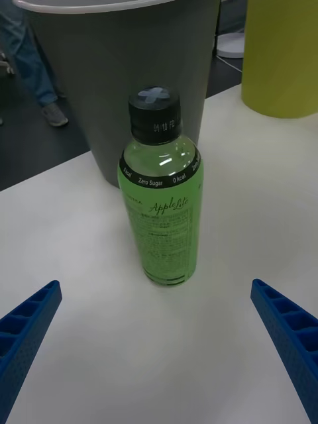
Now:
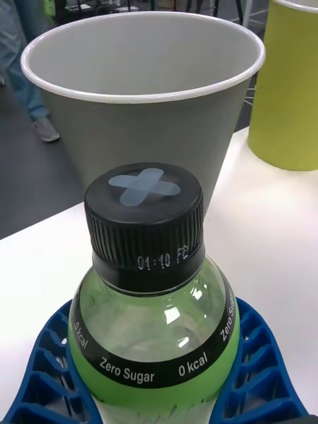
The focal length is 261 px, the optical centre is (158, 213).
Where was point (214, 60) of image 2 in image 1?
out of view
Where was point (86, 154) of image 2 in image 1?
[74, 82]
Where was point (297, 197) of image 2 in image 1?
[287, 140]
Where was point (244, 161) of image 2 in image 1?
[237, 112]
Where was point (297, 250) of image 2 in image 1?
[283, 183]
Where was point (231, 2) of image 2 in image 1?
out of view
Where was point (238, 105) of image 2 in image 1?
[206, 23]
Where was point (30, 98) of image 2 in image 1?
[38, 84]
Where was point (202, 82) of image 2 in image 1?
hidden
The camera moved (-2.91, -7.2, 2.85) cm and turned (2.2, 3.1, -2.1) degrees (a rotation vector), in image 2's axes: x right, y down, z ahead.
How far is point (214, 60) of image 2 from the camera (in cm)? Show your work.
Match in image 1: out of view, so can't triangulate
Estimated depth ≈ 29.0 cm
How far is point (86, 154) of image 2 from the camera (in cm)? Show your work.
Match in image 1: (74, 82)
Lens distortion: small
With the camera's turn undone = (74, 82) rotated by (-2.2, -3.1, 2.1) degrees = (65, 89)
Disparity in y = 89 - 154 = -65 px
Pixels from centre = 89 - 213 = -124 px
Depth = (focal length × move down - pixels from centre × move ahead) / disparity = (261 × (-7.2) - (-124) × 2.85) / (-65) = (-1879.2 - (-353.4)) / (-65) = -1525.8 / (-65) = 23.5 cm
